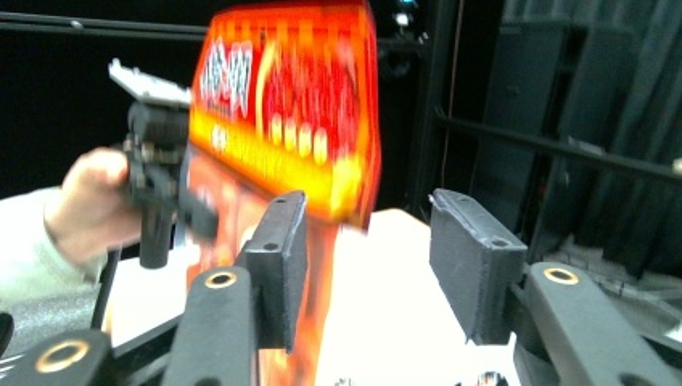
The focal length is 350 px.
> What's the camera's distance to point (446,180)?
1699 millimetres.
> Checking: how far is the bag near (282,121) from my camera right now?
174 millimetres.
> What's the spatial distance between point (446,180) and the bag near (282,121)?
1619 millimetres.
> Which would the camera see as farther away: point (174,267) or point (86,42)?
Point (86,42).
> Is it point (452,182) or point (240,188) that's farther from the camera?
Point (452,182).
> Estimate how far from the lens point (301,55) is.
162 millimetres.
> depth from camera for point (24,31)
868 millimetres.
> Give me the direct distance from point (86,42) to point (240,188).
1059 millimetres.
